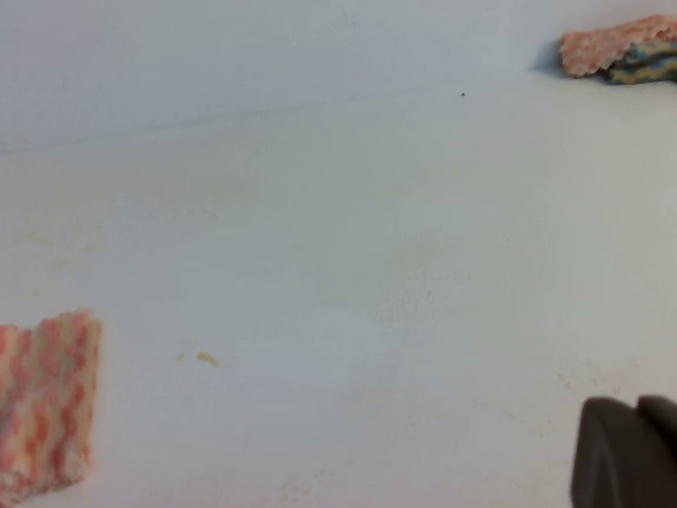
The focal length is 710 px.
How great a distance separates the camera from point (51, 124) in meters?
0.503

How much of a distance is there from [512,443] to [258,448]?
0.325ft

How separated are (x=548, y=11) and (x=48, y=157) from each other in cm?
38.4

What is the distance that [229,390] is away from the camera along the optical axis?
30.7 cm

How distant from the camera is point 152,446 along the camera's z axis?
28.4 centimetres

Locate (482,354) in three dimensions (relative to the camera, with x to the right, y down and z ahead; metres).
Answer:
(0.064, 0.045, 0.318)

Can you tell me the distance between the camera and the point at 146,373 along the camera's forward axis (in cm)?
31.7

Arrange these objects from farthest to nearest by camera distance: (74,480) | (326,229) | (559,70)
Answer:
1. (559,70)
2. (326,229)
3. (74,480)

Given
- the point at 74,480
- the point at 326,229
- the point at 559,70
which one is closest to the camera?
the point at 74,480

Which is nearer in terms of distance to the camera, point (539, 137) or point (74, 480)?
point (74, 480)

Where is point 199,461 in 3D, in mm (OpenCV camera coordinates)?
(-54, 80, 278)

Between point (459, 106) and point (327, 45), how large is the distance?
106mm

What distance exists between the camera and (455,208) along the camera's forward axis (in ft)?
1.362

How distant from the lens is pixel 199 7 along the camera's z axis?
0.479 m

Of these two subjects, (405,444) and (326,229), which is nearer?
(405,444)

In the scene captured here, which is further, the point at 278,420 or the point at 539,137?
the point at 539,137

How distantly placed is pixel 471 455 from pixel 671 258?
168mm

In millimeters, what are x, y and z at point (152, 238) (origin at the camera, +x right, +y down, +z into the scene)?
(-106, -9, 406)

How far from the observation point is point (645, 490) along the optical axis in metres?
0.083

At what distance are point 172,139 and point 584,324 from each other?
310 millimetres

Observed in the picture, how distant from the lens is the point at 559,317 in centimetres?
33.5

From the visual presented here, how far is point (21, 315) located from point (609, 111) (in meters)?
0.402

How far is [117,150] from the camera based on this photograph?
496 mm
